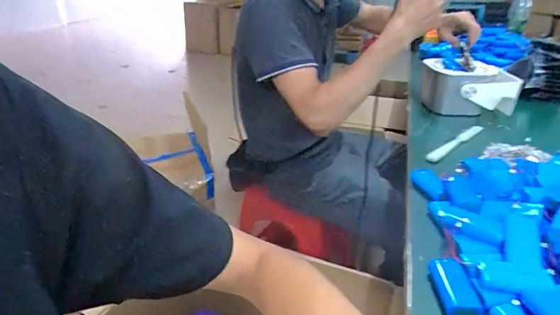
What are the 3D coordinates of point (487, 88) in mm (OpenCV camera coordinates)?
(449, -150, 872)

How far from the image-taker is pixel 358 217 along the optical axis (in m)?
1.063

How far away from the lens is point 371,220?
1.050 meters

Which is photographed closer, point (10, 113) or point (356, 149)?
point (10, 113)

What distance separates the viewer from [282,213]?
1.182m

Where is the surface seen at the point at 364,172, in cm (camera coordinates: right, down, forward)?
(21.1, 3.8, 101.0)

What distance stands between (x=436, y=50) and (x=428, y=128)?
19.97 inches

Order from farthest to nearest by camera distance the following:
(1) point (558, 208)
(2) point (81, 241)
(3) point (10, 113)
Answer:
(1) point (558, 208) > (2) point (81, 241) > (3) point (10, 113)

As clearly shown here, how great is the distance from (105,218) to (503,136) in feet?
2.861

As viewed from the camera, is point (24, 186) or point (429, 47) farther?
point (429, 47)

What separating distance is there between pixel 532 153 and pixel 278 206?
651 mm

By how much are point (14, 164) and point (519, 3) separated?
5.571 ft

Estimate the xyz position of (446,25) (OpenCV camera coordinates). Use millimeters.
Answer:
(366, -288, 882)

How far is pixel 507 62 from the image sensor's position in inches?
46.35

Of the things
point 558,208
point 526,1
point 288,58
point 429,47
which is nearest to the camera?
point 558,208

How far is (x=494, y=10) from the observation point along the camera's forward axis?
4.920 ft

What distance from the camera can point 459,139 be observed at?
2.626 feet

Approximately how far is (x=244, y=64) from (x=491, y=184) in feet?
1.939

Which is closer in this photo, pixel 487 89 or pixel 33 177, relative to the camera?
pixel 33 177

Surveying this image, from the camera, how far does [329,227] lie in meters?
1.162

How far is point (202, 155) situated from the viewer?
1.356 meters

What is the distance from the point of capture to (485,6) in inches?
57.14

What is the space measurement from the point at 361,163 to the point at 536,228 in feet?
1.858
